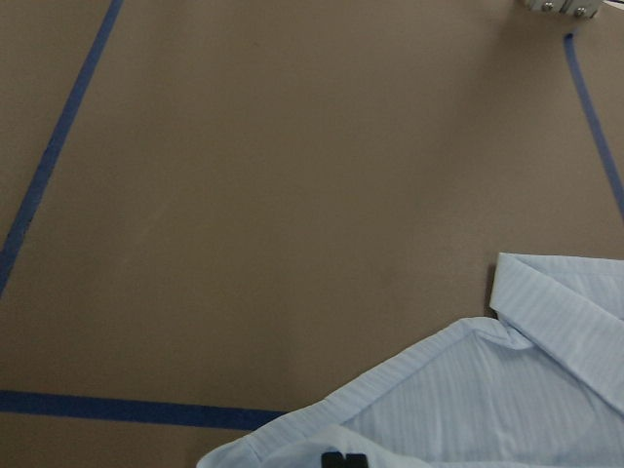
1. is the point at (360, 49) closer than 20 cm to the camera
Return a boolean.
false
2. How far is the point at (381, 127) from me, looking through this camera?
33.8 cm or so.
3. Find the real distance, not the image one, between the point at (304, 353) and the point at (116, 273).
11.8 cm or so.
4. The point at (304, 353) — depth?
Maybe 24.9 cm.
5. Estimate the depth separation of the point at (271, 177) relative to the point at (235, 441).
Roughly 8.4 cm farther from the camera.
6. Camera distance of the point at (116, 273)?
Its depth is about 26.2 cm.
